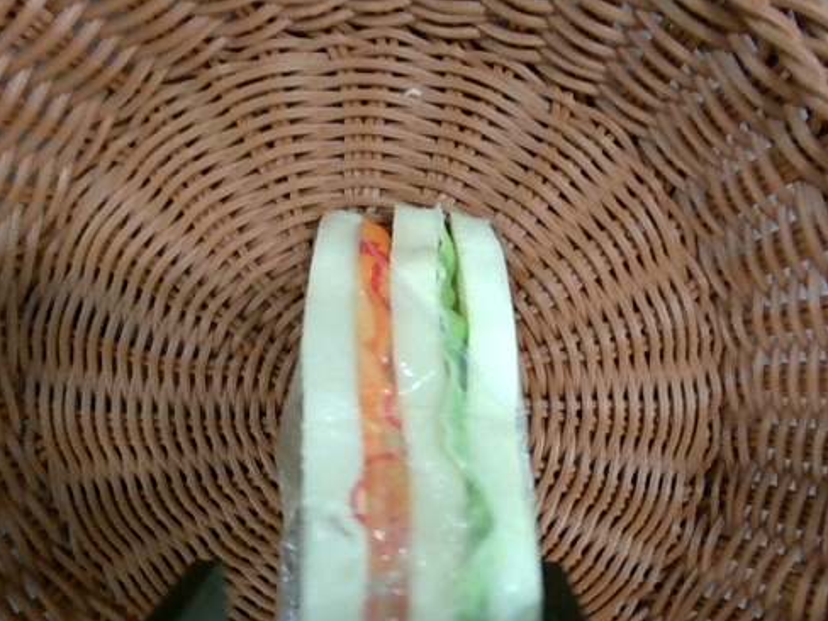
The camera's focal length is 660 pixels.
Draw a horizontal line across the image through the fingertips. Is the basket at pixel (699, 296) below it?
No.
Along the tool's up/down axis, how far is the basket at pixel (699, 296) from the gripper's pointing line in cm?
7 centimeters up.
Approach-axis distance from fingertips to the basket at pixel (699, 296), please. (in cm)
5 centimeters.
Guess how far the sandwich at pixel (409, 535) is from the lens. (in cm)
14 centimeters.
